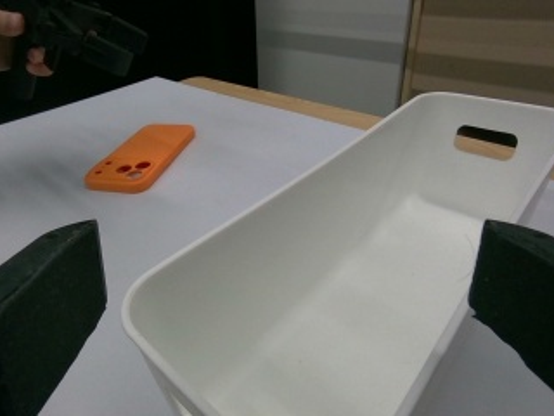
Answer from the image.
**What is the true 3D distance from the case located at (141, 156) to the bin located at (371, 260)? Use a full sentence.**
A straight line from the case located at (141, 156) to the bin located at (371, 260) would be 275 mm long.

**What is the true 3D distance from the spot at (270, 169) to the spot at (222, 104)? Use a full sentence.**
A straight line from the spot at (270, 169) to the spot at (222, 104) would be 222 mm long.

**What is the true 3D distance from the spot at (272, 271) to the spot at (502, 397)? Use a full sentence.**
A straight line from the spot at (272, 271) to the spot at (502, 397) would be 131 mm long.

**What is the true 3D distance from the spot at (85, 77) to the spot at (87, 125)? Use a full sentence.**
A straight line from the spot at (85, 77) to the spot at (87, 125) would be 682 mm long.

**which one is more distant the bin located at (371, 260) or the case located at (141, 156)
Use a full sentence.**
Out of the bin located at (371, 260) and the case located at (141, 156), the one further from the camera is the case.

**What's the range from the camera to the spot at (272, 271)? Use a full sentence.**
The distance between the camera and the spot at (272, 271) comes out to 205 mm.

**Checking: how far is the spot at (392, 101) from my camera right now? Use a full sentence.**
In this image, the depth of the spot at (392, 101) is roughly 1524 mm.

